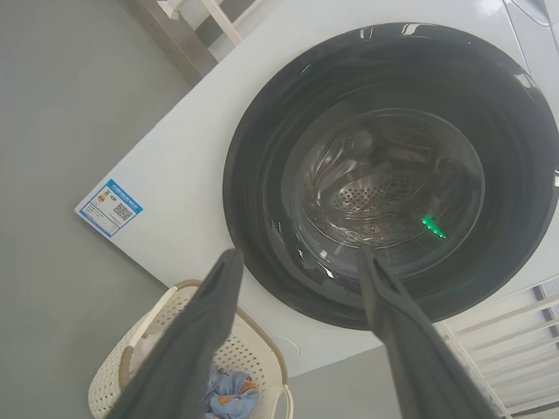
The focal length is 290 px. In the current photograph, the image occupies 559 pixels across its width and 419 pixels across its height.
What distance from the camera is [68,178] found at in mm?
566

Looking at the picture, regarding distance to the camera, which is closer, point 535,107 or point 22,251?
point 535,107

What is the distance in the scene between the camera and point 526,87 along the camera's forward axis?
29.9cm

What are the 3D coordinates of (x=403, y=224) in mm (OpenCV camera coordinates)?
(215, 27, 497)

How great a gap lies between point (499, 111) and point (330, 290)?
0.36 meters

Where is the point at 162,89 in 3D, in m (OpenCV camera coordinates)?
(-0.353, -0.365, 0.914)

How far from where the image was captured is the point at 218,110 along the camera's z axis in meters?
0.39

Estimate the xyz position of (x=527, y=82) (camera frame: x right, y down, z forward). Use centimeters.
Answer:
(28.0, -14.4, 29.9)

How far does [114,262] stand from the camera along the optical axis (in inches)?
21.88

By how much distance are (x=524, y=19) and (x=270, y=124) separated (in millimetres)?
309

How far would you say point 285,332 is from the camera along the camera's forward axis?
62.3 cm

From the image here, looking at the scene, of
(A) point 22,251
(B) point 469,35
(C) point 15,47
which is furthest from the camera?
(C) point 15,47

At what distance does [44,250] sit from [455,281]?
64.5 centimetres

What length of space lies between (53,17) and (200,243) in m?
0.68

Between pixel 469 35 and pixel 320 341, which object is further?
pixel 320 341

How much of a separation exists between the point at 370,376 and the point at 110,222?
1031mm

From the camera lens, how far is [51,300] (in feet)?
1.48

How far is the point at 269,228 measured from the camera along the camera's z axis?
17.89 inches

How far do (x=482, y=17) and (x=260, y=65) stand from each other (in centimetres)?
25.5

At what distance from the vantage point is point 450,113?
0.34 m

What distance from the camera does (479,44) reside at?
0.29 metres

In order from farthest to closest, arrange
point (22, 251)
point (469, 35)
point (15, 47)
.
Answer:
point (15, 47) > point (22, 251) > point (469, 35)

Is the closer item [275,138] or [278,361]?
[275,138]
